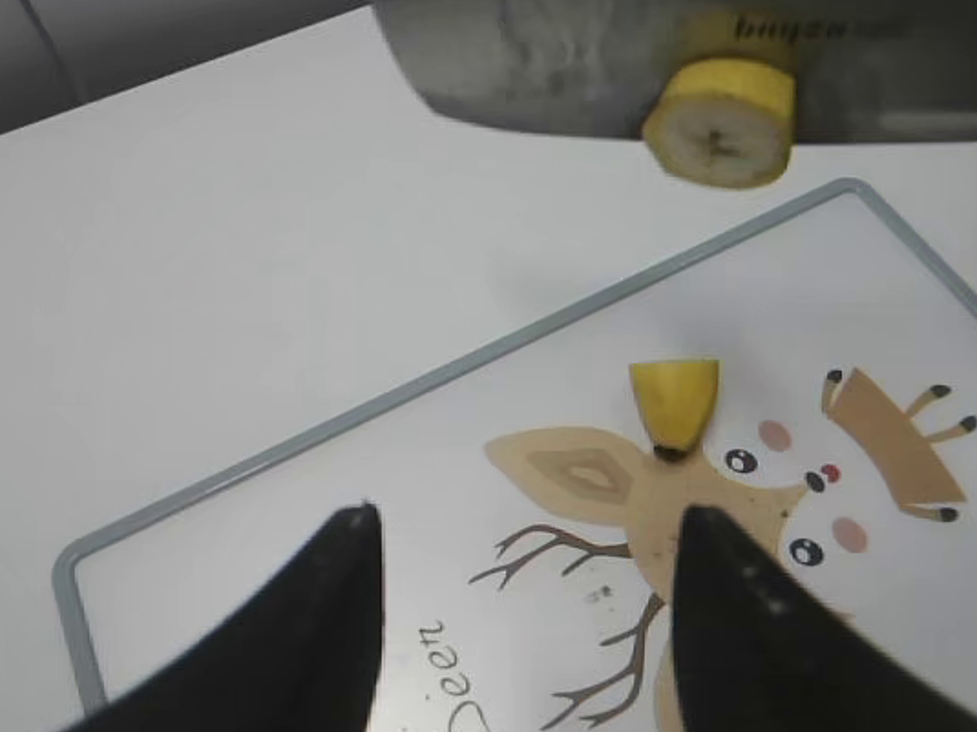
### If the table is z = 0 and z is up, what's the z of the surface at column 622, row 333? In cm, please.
About 0.0 cm

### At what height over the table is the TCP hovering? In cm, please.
About 19.5 cm

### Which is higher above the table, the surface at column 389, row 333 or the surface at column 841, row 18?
The surface at column 841, row 18

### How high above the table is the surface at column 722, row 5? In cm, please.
About 16.6 cm

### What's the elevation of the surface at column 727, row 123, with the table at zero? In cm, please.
About 14.1 cm

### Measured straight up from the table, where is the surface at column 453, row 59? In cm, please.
About 13.0 cm

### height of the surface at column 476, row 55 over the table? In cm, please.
About 13.4 cm

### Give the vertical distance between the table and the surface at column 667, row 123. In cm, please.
About 13.6 cm

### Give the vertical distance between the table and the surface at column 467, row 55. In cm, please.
About 13.3 cm

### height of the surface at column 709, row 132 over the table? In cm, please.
About 13.6 cm

